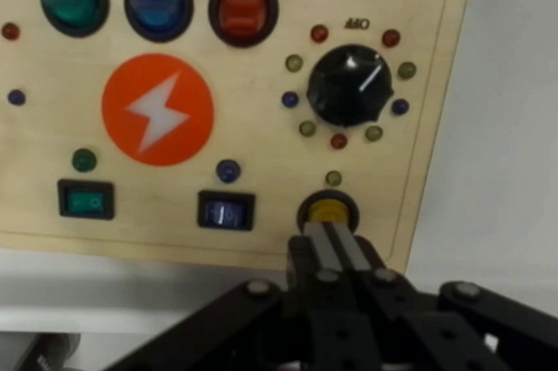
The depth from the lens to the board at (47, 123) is 171 mm.
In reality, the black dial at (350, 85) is 25 mm wide.
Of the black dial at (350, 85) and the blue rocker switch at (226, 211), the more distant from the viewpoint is the blue rocker switch.
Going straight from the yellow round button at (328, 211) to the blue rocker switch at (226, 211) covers 36 mm.
